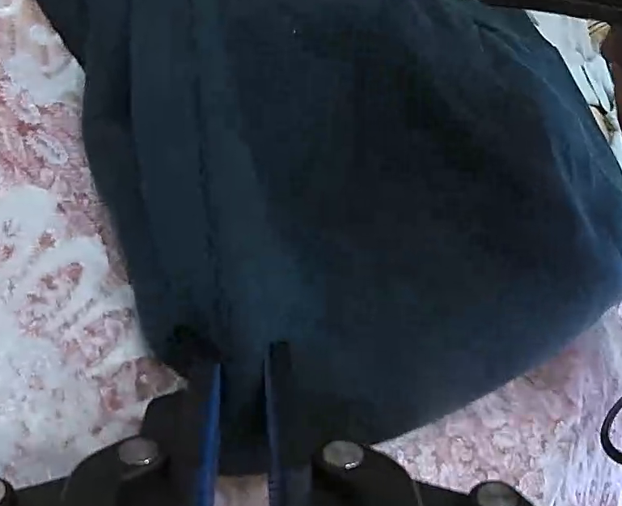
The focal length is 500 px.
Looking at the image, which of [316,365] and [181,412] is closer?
[181,412]

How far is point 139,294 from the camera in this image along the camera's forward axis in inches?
4.52

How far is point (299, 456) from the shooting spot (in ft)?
0.252

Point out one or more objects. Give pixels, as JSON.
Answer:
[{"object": "dark navy garment", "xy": [341, 165]}]

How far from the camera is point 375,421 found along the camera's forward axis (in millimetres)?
130

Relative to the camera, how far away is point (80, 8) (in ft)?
0.433

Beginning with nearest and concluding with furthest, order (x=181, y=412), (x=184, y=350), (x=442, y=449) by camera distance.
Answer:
(x=181, y=412) < (x=184, y=350) < (x=442, y=449)

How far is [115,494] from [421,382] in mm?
99

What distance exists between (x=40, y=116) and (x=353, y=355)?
10.8 centimetres

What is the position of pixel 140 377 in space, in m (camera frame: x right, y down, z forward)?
(-0.039, 0.029, 0.109)

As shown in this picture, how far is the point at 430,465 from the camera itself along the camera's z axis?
138mm

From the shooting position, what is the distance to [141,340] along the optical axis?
0.113 meters

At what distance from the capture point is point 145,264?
0.383 feet

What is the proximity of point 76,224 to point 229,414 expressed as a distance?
60 mm

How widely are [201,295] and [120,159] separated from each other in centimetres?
4.4

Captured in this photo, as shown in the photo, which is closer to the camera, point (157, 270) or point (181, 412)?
point (181, 412)

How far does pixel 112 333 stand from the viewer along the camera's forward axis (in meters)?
0.110

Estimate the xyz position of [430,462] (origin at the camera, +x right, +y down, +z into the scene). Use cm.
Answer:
(3.8, 6.3, 13.9)
